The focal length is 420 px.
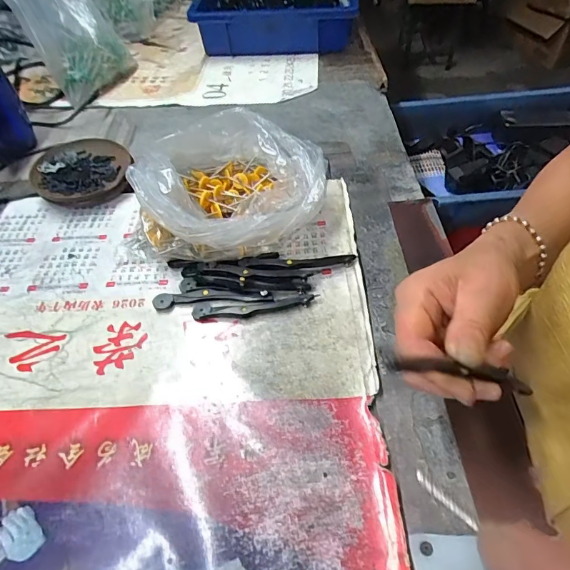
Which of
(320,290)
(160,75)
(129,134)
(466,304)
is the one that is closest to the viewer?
(466,304)

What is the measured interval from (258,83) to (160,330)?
472 millimetres

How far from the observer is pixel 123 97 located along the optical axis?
65.5 centimetres

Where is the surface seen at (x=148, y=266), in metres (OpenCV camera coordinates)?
(-0.141, -0.020, 0.432)

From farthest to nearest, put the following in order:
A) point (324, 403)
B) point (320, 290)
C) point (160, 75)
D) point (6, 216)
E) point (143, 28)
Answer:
1. point (143, 28)
2. point (160, 75)
3. point (6, 216)
4. point (320, 290)
5. point (324, 403)

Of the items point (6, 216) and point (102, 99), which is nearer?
point (6, 216)

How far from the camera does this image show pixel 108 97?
0.656 m

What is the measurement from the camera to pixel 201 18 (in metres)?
0.685

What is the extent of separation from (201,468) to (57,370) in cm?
16.0

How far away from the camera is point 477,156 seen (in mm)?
717

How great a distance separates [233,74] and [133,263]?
0.427 m

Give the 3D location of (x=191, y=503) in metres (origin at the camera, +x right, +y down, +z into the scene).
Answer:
(-0.064, 0.150, 0.286)

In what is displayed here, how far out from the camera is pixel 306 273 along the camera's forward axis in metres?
0.400

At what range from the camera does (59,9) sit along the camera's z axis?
0.628 metres

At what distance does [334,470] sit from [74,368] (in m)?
0.234

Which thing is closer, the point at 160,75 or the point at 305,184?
the point at 305,184

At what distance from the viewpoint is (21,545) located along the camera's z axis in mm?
277

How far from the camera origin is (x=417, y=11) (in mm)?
2256

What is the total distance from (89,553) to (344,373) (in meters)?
0.215

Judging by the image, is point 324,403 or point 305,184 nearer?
point 324,403

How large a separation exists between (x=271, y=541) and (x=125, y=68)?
74.7 cm

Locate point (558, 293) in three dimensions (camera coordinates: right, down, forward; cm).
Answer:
(16.5, 0.5, 25.2)

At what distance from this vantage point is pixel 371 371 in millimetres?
334
